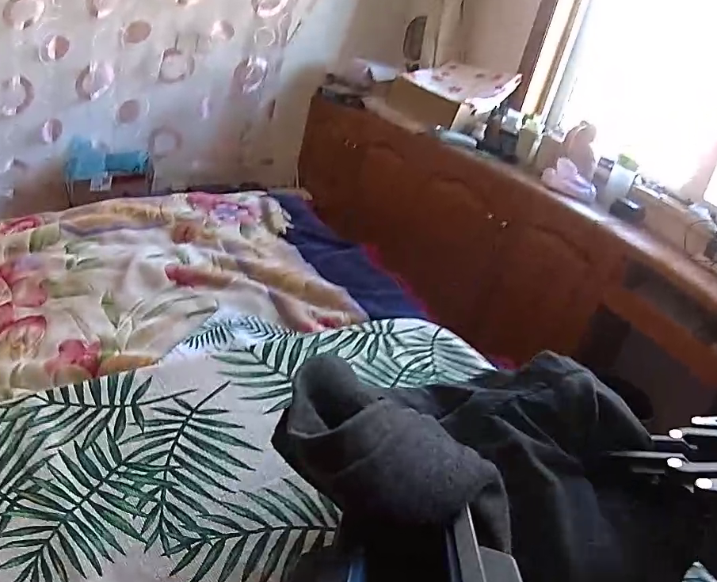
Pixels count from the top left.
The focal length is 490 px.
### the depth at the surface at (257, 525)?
21.2 centimeters

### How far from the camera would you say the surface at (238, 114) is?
183.3 centimeters

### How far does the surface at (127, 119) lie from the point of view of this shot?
159.0 centimeters

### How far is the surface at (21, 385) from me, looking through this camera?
55.8 centimeters

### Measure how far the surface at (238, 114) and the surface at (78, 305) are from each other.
129.6 centimeters

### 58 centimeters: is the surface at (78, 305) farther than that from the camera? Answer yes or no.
yes

